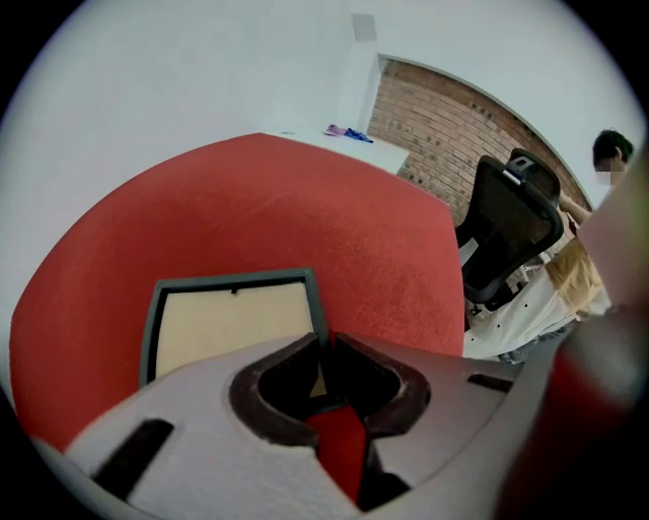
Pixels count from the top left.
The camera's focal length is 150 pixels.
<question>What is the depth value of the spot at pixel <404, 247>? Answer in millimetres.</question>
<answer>Depth: 202 millimetres.</answer>
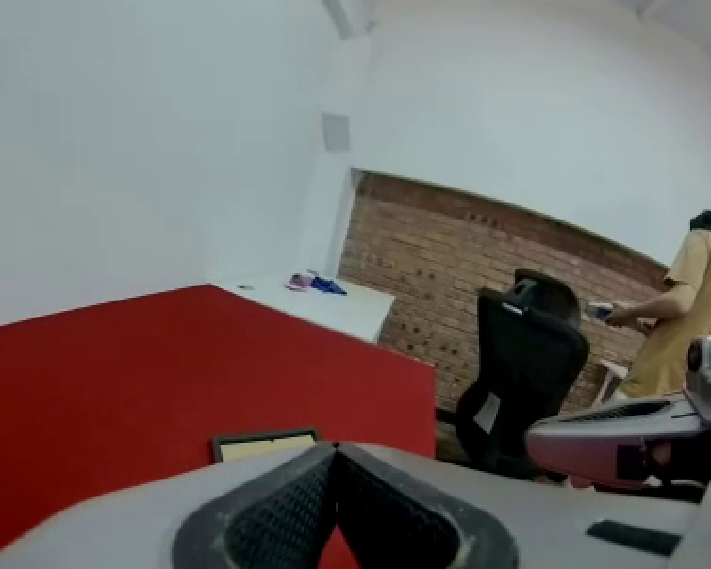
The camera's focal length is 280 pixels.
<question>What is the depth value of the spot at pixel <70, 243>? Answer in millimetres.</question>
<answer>Depth: 443 millimetres.</answer>
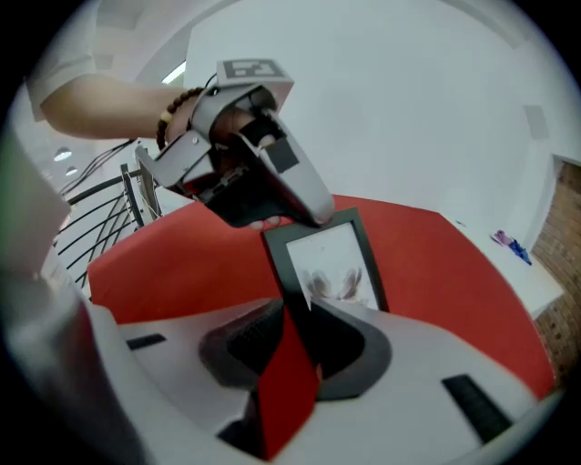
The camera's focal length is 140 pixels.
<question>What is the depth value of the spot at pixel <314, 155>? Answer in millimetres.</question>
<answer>Depth: 592 millimetres.</answer>
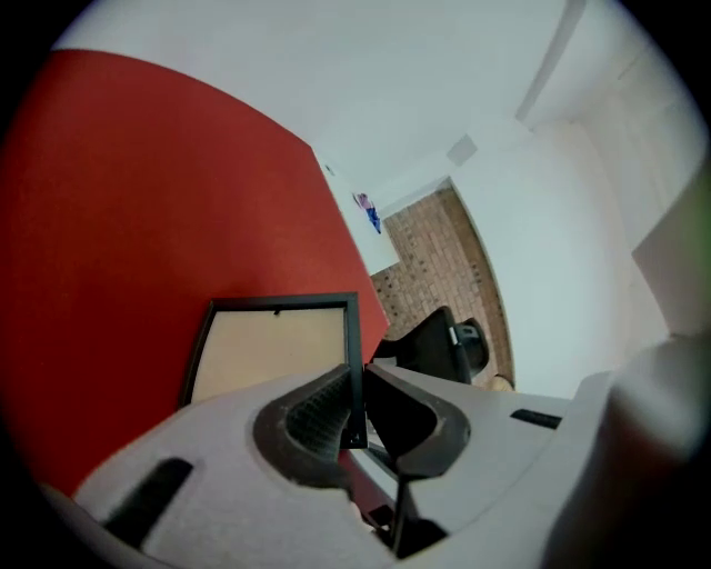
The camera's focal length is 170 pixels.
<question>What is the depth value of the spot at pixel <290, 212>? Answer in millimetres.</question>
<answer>Depth: 323 millimetres.</answer>
